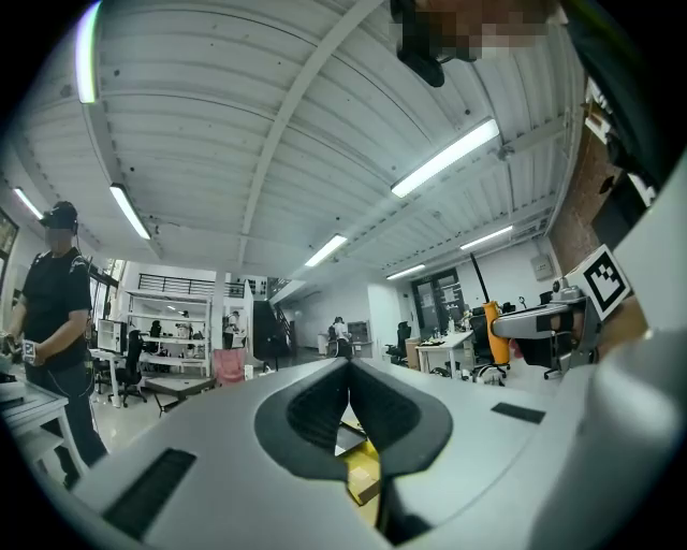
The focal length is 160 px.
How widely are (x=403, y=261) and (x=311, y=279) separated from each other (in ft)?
9.241

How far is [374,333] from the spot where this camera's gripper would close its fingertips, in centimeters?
445.2

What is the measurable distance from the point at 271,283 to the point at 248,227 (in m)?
4.952

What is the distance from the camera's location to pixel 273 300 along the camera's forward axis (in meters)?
6.458

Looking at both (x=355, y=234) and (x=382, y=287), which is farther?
(x=382, y=287)

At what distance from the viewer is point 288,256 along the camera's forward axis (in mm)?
3705

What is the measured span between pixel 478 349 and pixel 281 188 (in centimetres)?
392.5

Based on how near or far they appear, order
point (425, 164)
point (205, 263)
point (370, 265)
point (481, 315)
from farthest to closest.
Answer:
point (370, 265), point (205, 263), point (481, 315), point (425, 164)

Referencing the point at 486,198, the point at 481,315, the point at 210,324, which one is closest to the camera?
the point at 486,198

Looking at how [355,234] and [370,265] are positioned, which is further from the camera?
[370,265]

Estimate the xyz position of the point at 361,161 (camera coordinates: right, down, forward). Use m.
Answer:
(0.161, -1.312, 1.628)

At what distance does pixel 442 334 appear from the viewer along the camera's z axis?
292.2 centimetres

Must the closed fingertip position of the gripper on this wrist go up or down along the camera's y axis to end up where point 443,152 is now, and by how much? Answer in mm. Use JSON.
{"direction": "up", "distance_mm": 1192}

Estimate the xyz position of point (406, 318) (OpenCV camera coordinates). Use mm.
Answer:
(1972, 1394, 5161)

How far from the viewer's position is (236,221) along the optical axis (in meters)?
2.310

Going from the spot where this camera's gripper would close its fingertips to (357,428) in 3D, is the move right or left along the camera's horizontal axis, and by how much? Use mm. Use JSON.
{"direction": "right", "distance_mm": 45}

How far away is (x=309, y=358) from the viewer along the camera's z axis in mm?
4639

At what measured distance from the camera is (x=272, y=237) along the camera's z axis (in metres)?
2.902

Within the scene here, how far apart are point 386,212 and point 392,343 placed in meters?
3.699

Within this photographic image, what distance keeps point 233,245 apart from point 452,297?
612.9cm

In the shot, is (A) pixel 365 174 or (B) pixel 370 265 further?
(B) pixel 370 265

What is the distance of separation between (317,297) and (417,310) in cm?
361.1

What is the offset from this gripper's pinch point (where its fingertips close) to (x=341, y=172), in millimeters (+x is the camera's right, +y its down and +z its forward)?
(-69, -1299, 1640)

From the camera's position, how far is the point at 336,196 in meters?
2.115

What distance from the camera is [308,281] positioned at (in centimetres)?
499.4

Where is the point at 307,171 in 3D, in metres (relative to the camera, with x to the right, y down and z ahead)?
(-0.461, -1.234, 1.685)

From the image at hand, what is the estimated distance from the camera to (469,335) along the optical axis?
96.00 inches
